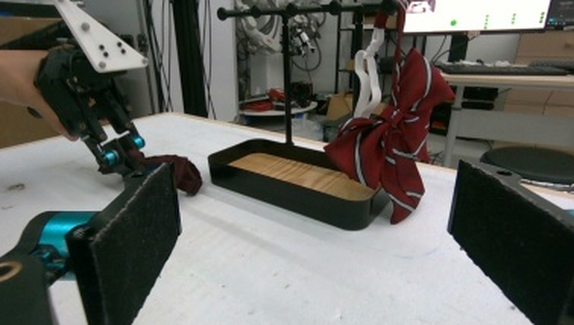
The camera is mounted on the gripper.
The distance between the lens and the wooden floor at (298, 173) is 15.3 in.
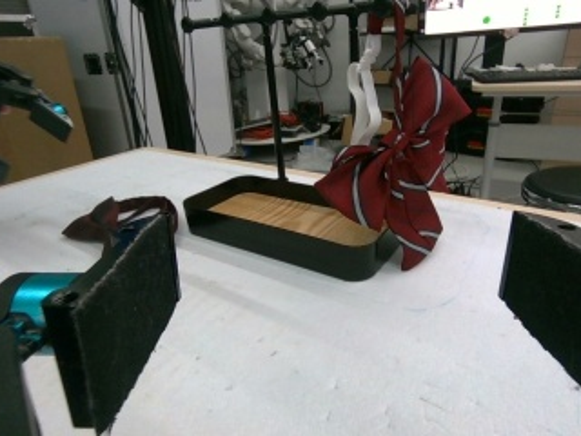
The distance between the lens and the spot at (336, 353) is 9.0 in.
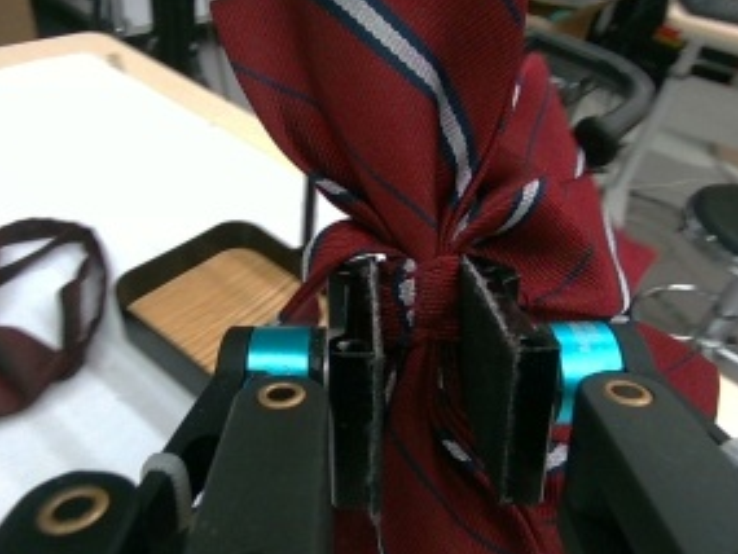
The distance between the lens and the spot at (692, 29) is 42.5 in.
